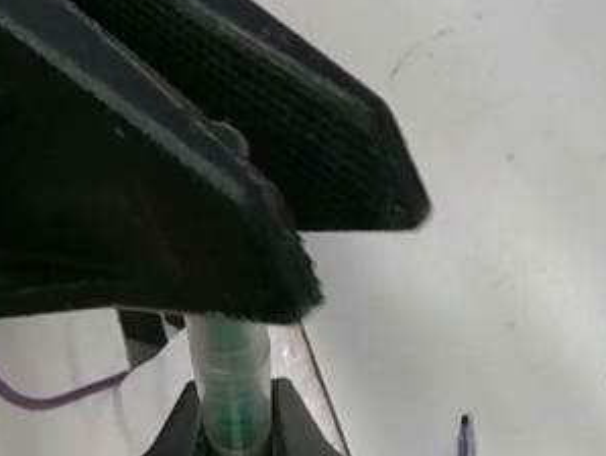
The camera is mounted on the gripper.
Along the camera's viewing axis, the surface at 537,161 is 0.428 metres out.
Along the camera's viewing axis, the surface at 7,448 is 0.557 metres out.
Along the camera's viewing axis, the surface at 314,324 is 0.465 metres out.
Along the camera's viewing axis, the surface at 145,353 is 0.521 metres out.
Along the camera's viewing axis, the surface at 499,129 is 0.446 metres out.
